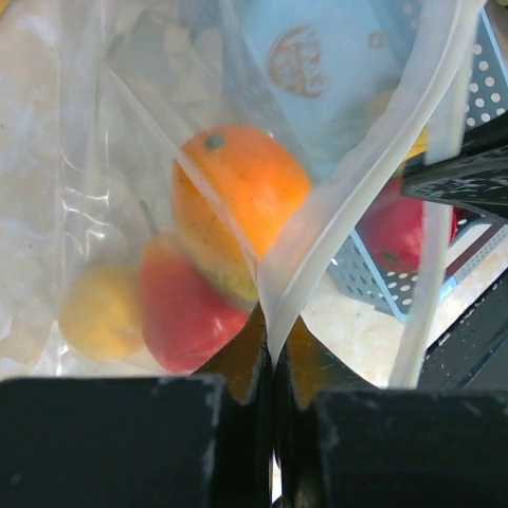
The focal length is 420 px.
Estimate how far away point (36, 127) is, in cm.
27.8
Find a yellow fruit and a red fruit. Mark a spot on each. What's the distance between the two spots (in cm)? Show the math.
Yellow fruit: pixel (102, 316), depth ~ 29.3 cm
Red fruit: pixel (391, 227), depth ~ 33.0 cm
Gap in the image plane ~ 22.6 cm
Depth gap = 33.0 - 29.3 = 3.7 cm
Distance = sqrt(gap in the image plane**2 + depth gap**2) = sqrt(22.6**2 + 3.7**2) = 22.9 cm
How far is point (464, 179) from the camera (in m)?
0.160
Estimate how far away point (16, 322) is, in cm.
27.8
